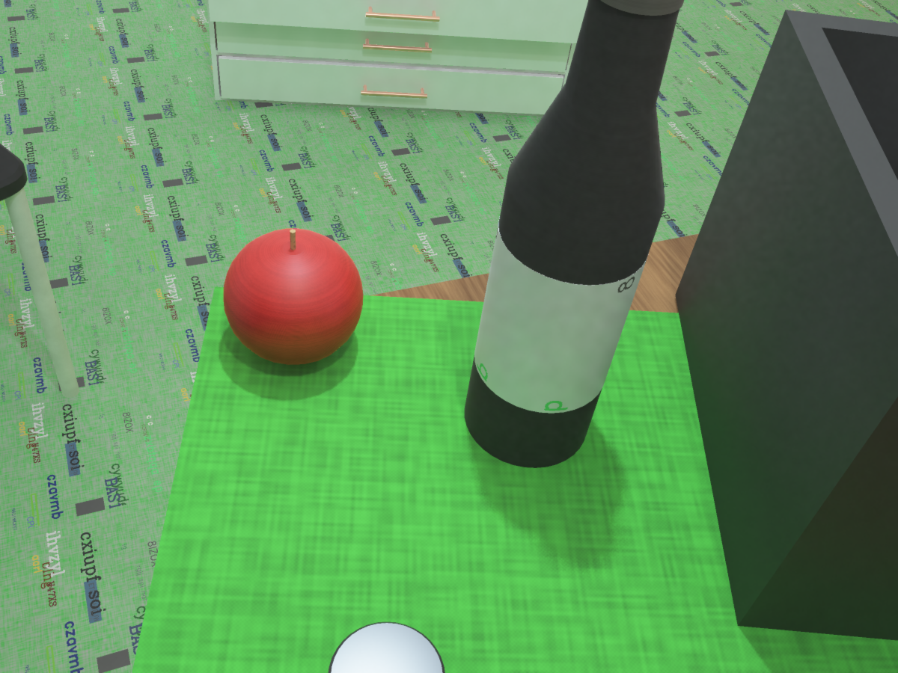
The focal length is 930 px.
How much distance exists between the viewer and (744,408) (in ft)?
1.31

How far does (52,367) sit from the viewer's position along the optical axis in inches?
63.50

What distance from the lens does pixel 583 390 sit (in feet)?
1.29

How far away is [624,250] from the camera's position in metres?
0.34

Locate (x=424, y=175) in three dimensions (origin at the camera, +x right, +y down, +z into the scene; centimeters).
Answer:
(-5.6, -36.9, 211.9)

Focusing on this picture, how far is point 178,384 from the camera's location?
1616 millimetres

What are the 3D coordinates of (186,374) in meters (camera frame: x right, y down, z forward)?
(-0.463, 0.067, 1.635)

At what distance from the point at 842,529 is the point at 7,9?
2.64 meters

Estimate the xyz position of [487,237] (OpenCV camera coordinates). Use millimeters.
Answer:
(83, -213, 1987)

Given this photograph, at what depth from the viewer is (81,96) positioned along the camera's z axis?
2191mm

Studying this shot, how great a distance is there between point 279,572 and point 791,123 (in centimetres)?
27.9

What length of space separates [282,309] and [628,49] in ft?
0.64

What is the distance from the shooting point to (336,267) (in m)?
0.42

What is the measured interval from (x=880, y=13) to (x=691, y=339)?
3.00 m

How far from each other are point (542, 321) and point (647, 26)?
0.12 m

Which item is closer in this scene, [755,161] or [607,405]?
[755,161]

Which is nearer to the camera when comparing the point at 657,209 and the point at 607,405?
the point at 657,209

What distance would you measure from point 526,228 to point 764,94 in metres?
0.15

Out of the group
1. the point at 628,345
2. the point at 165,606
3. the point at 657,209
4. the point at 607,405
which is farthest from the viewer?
the point at 628,345

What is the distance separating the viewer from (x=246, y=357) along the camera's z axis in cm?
45.4

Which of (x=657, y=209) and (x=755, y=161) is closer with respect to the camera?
(x=657, y=209)

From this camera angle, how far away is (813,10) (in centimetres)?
295.5

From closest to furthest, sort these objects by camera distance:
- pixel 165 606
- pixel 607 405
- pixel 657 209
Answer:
pixel 657 209, pixel 165 606, pixel 607 405
